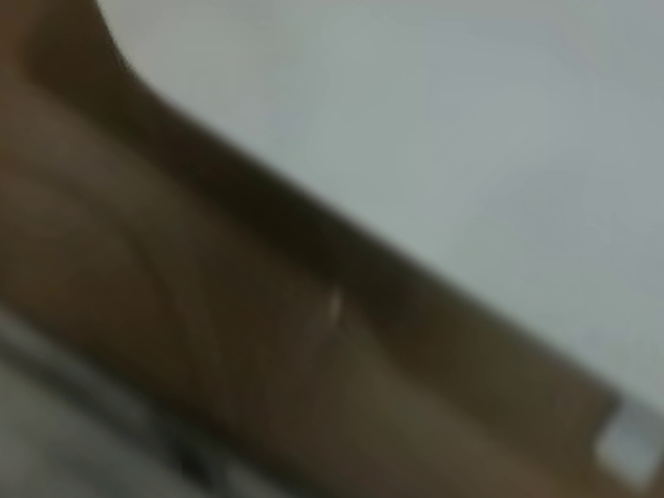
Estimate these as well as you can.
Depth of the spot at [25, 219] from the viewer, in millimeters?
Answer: Estimated at 399 millimeters.
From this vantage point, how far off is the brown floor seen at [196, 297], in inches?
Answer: Roughly 15.3 inches.
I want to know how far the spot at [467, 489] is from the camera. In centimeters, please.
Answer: The spot at [467, 489] sits about 37.0 centimeters away.
